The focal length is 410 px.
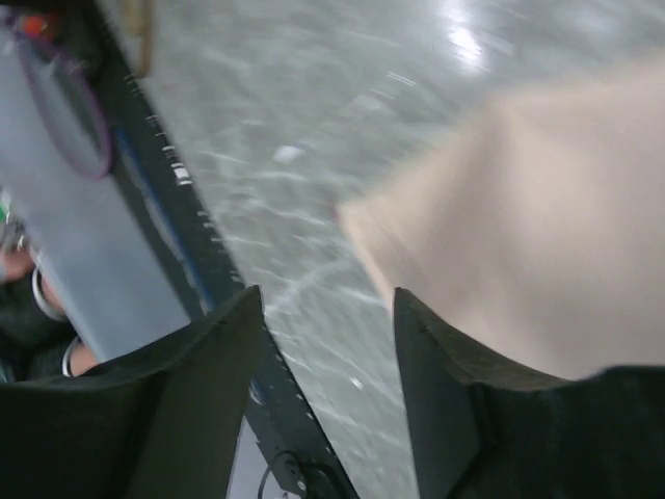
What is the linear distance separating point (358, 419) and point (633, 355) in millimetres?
209

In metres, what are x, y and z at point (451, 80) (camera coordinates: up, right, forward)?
(0.075, 0.050, 0.184)

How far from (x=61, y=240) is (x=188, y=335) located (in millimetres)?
625

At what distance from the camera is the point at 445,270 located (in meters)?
0.23

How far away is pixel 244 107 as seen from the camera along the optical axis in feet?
0.89

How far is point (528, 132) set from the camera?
6.84 inches

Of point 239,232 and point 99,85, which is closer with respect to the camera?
point 239,232

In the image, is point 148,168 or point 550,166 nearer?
point 550,166

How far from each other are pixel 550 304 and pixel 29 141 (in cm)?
61.6

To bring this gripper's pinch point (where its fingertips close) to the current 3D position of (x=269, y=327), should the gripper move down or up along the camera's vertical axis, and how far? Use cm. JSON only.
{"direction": "down", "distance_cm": 5.2}

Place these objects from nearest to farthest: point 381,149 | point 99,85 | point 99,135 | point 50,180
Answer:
point 381,149 < point 99,85 < point 99,135 < point 50,180

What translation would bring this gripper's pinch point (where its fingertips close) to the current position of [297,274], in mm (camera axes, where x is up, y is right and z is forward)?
(-2, -26, 156)

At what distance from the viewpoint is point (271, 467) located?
0.46 metres

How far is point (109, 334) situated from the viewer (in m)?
0.64

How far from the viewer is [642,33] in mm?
140

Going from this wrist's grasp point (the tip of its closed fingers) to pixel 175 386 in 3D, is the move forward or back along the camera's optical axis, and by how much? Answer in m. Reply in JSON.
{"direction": "back", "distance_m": 0.077}

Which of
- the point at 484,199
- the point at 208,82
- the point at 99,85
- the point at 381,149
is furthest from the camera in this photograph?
the point at 99,85

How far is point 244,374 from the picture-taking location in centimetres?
12.1

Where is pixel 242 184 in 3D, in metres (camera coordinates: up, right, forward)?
(0.046, -0.072, 0.302)

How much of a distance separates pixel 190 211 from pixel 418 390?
0.30m

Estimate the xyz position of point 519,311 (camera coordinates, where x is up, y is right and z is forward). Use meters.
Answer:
(-0.033, 0.092, 0.209)

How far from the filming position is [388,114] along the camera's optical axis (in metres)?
0.21

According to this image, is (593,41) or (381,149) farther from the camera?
(381,149)

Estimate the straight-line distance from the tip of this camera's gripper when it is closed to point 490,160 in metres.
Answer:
0.10

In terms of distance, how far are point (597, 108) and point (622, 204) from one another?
4.0 cm

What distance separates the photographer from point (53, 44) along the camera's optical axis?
36.8 centimetres

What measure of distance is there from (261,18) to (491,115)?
145mm
